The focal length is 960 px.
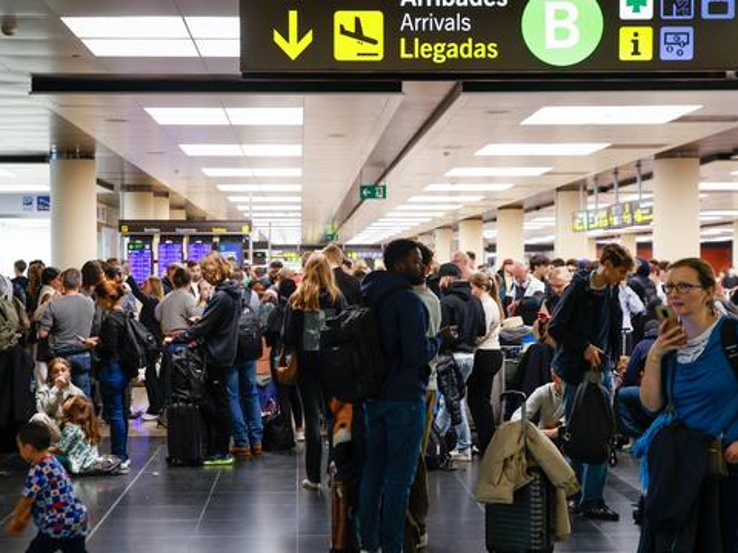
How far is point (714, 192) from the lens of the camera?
26.5 m

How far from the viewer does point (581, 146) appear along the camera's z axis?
16.0 meters

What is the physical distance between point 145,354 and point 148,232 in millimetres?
11384

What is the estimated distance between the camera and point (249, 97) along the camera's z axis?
10897mm

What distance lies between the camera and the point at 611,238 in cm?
5137

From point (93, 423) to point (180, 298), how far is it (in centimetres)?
191

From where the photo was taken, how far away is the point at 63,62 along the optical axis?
963 centimetres

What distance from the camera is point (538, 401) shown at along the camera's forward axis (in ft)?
23.6

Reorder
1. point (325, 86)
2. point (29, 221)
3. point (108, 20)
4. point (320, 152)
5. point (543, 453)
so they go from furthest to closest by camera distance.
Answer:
1. point (29, 221)
2. point (320, 152)
3. point (325, 86)
4. point (108, 20)
5. point (543, 453)

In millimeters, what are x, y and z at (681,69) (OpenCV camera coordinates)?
(2026, -1340, 6273)

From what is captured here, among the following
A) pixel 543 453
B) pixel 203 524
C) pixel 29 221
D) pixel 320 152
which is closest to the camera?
pixel 543 453

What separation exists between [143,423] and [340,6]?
6.90m

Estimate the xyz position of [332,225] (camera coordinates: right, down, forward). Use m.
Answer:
(-1.67, -2.38, 44.35)

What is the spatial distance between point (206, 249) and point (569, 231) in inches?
453

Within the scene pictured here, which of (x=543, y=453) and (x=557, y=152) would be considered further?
(x=557, y=152)

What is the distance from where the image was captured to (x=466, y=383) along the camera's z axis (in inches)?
339

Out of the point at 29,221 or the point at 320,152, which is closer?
the point at 320,152

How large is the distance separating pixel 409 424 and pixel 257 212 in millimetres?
29322

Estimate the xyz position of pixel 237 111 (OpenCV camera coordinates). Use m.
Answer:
(-1.65, -2.07, 11.98)

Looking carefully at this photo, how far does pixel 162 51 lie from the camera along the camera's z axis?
9.10 m

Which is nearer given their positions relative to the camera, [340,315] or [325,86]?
[340,315]

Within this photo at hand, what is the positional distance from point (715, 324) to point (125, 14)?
18.6 ft

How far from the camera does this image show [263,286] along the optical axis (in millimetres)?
12662
